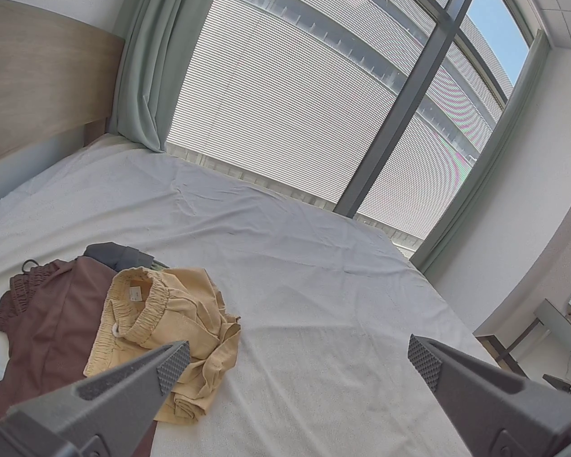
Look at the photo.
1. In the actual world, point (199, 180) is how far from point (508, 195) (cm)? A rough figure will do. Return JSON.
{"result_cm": 233}
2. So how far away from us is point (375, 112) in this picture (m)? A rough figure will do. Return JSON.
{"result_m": 1.43}
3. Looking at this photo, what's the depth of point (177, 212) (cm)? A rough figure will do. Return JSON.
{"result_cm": 74}
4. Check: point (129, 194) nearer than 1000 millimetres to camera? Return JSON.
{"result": true}
